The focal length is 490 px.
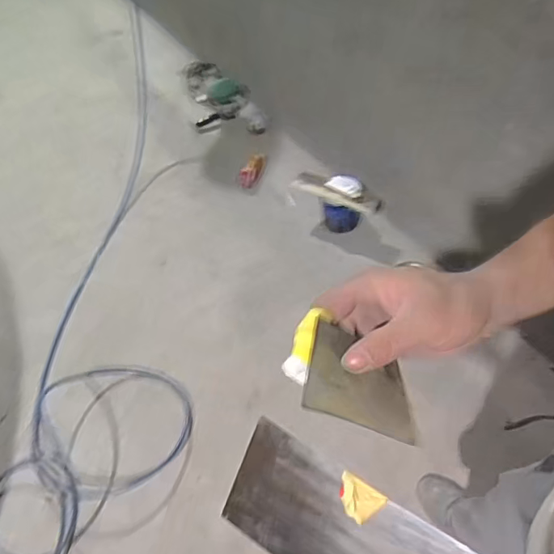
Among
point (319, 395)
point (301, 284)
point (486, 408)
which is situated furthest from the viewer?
point (301, 284)

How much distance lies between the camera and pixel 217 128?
2312 millimetres

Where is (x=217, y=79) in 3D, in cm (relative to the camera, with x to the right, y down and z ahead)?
(-28.8, -94.9, 241.8)

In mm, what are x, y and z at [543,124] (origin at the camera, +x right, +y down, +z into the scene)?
(706, -401, 1303)

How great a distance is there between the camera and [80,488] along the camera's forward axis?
4.260 feet

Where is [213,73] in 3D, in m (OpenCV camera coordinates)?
(-0.307, -0.990, 2.445)

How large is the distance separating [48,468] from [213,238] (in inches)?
36.77

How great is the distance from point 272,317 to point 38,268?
94.2 centimetres

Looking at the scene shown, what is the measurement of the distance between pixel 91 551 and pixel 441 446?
99.1cm

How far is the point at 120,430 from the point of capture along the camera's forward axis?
55.65 inches

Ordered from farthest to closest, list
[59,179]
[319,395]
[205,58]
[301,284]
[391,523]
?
[205,58]
[59,179]
[301,284]
[319,395]
[391,523]

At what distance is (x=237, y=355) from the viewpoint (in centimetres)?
159.5

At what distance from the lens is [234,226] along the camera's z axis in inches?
74.28

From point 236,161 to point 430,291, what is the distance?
1775 millimetres

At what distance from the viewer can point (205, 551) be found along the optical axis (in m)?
1.178

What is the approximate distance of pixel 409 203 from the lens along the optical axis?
5.614 feet

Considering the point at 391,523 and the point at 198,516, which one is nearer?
the point at 391,523

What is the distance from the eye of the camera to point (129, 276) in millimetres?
1703

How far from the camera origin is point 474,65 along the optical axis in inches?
50.33

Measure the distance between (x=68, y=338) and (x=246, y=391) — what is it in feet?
1.897

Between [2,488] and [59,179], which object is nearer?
[2,488]

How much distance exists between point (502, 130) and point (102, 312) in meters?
1.324

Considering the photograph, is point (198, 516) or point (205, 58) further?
point (205, 58)
